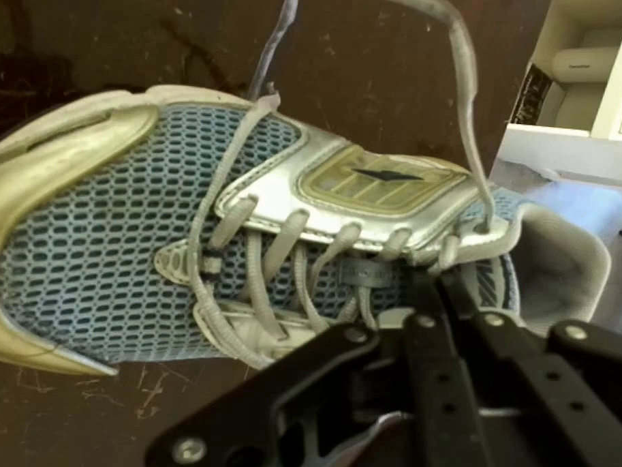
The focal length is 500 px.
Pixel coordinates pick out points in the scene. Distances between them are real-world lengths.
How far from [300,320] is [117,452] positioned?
17.0 cm

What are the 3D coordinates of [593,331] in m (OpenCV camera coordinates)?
(0.067, 0.023, 0.115)

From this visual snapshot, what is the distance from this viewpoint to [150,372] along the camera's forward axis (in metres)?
0.273

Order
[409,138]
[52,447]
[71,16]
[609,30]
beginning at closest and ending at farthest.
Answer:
[71,16], [52,447], [409,138], [609,30]

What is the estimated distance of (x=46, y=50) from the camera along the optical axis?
21.7 cm

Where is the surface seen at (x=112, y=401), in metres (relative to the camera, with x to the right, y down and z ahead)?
(-0.102, 0.087, 0.267)

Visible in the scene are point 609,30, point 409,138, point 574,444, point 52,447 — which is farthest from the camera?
point 609,30

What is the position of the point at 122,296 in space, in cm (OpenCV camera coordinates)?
(-6.0, 2.0, 16.3)

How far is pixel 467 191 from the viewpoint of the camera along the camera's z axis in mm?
179

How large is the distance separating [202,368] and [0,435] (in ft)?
0.316

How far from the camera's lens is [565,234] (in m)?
0.174

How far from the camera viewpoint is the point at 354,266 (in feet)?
0.561

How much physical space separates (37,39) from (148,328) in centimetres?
13.4

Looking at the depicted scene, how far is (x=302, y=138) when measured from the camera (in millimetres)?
189

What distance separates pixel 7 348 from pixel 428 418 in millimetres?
131

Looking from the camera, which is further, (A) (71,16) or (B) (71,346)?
(A) (71,16)

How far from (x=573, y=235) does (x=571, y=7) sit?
5.104ft

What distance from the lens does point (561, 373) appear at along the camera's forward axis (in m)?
0.095

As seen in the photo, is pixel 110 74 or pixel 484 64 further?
pixel 484 64

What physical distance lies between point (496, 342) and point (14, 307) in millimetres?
133

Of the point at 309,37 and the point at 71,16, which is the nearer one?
the point at 71,16

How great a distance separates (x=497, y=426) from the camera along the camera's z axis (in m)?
0.090

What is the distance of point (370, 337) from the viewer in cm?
11.8
